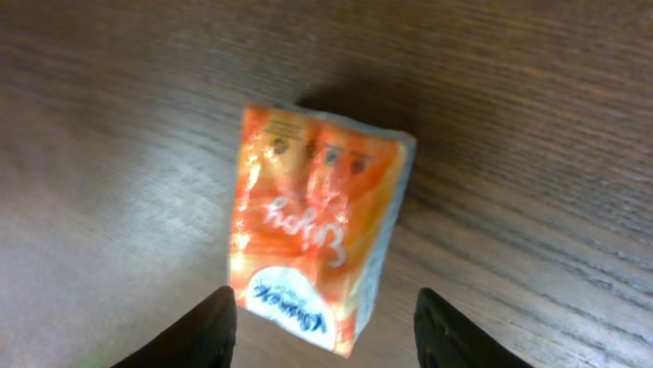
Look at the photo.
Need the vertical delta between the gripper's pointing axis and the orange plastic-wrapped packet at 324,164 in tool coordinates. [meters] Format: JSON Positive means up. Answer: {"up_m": 0.04}
